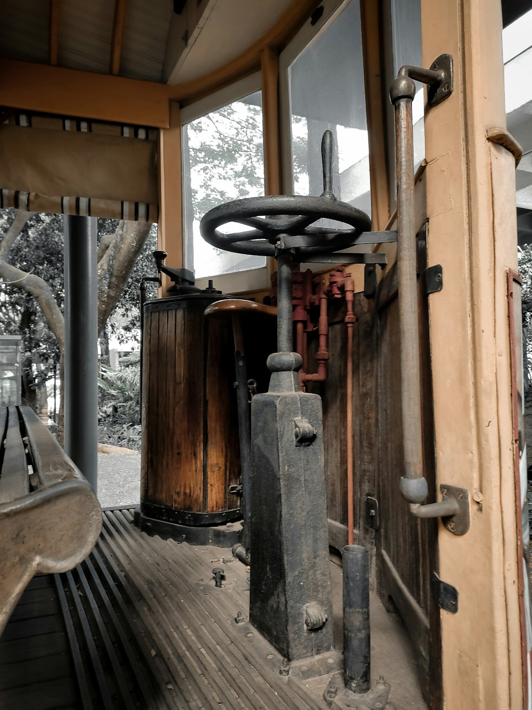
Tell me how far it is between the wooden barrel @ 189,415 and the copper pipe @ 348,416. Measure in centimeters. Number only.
94
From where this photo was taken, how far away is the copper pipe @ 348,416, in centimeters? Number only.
168
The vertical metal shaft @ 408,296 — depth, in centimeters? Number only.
120
